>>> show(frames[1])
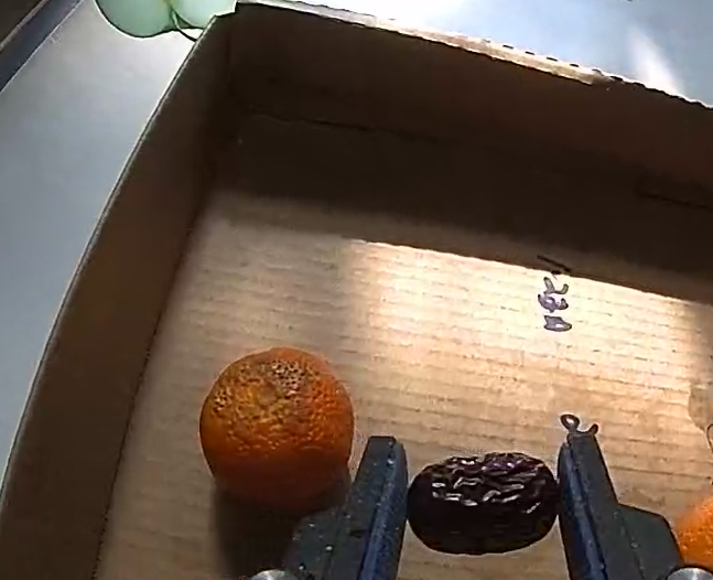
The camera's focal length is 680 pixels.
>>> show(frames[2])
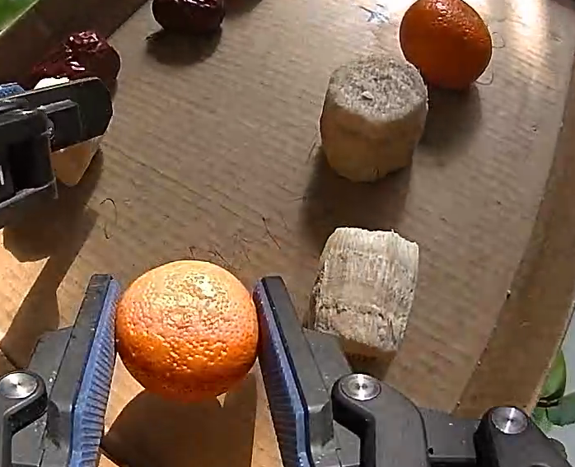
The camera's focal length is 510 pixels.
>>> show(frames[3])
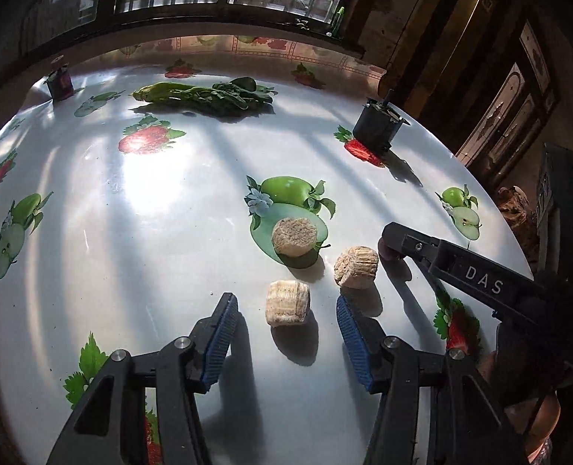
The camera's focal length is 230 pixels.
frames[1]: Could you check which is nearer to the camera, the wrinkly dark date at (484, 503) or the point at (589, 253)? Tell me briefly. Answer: The wrinkly dark date at (484, 503), it seems.
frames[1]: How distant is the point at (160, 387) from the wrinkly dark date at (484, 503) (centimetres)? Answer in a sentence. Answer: That's roughly 8.0 cm.
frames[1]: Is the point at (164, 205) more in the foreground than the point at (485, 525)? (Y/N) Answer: N
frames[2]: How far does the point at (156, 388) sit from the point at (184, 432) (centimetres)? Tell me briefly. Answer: Straight line: 3.0 cm.
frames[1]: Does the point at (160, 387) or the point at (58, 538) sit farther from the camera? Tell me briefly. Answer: Farther: the point at (160, 387)
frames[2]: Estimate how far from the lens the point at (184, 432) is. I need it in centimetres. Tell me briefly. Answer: Around 13.0 cm.
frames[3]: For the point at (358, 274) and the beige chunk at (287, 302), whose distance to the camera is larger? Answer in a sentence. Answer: The point at (358, 274) is more distant.
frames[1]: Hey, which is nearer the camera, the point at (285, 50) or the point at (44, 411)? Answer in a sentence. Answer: It looks like the point at (44, 411) is nearer.
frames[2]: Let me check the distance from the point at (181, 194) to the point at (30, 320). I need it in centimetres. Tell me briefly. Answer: Roughly 6.5 cm in a straight line.
